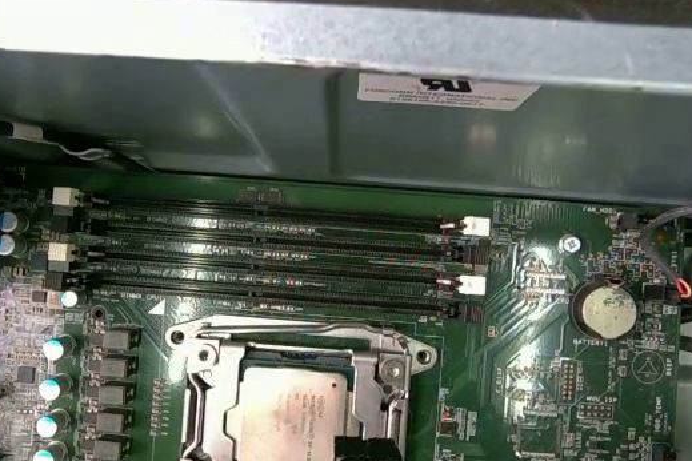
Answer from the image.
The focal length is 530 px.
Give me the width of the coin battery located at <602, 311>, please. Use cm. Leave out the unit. 2.3
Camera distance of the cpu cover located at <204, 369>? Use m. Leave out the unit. 0.197
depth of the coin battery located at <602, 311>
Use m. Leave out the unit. 0.193
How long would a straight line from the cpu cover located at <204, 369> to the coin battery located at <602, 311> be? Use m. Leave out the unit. 0.148
